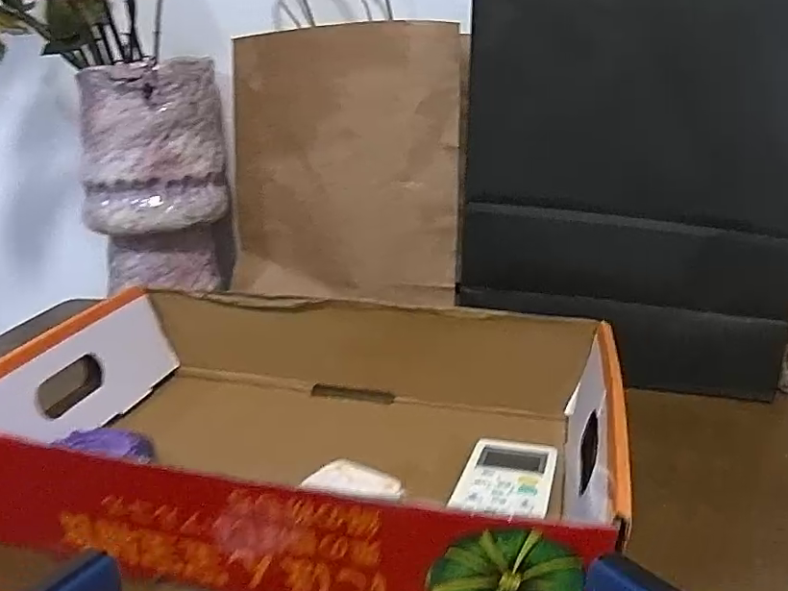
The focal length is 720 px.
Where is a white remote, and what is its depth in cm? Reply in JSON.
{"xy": [505, 478], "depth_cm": 35.9}
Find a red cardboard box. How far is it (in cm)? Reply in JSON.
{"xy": [249, 395], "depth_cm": 49.7}
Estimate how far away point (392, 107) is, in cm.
53.3
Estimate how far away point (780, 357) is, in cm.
46.6
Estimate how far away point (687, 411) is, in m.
0.47
